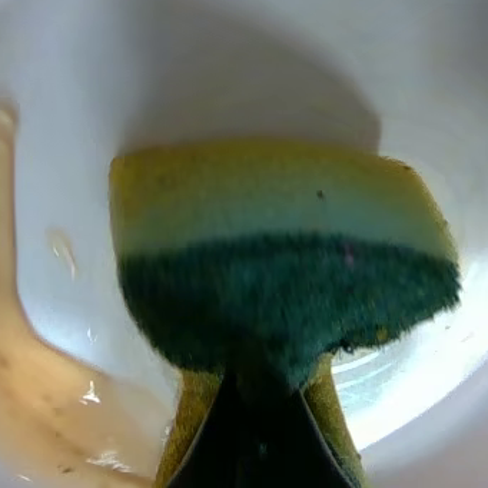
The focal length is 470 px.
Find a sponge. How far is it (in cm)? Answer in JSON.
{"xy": [282, 242], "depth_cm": 9.2}
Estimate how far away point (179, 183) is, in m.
0.093
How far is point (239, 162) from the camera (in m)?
0.097
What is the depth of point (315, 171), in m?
0.102
